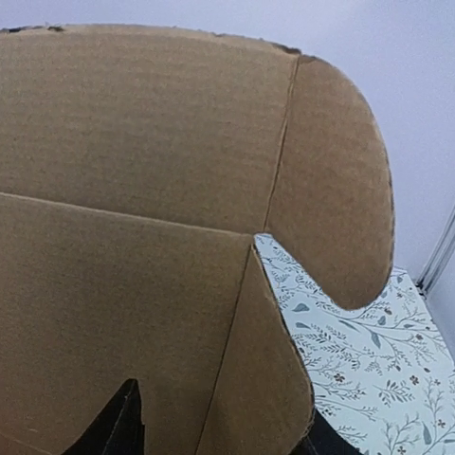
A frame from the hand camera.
Before grasping the box at (92,172), should you move the gripper right? No
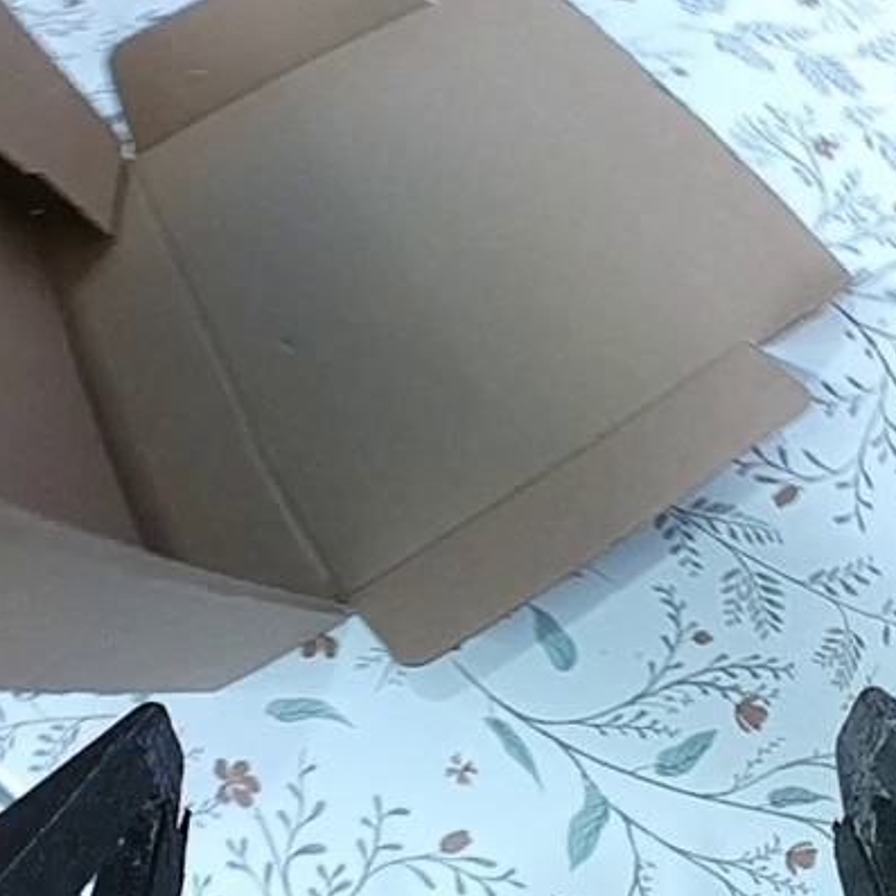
Before grasping the box at (409,308), should you move the gripper right? No
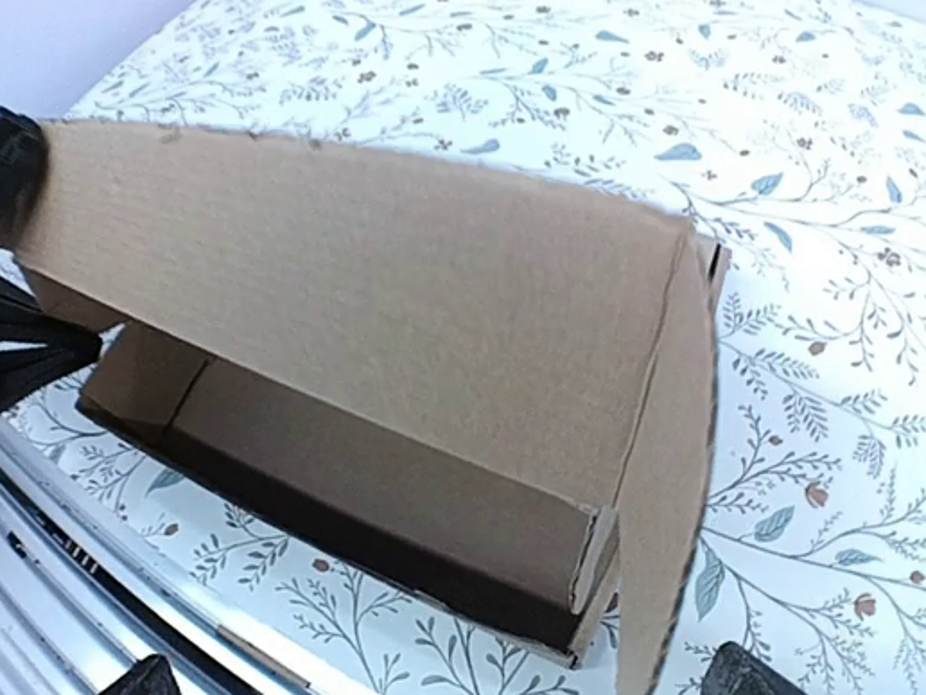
Before grasping the sheet at (822,130), should you move the gripper right? Yes
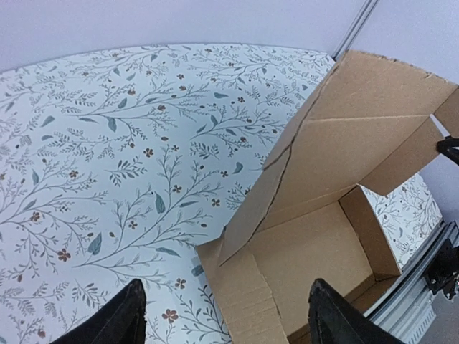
Before grasping the box at (305,226), should you move the gripper right? Yes
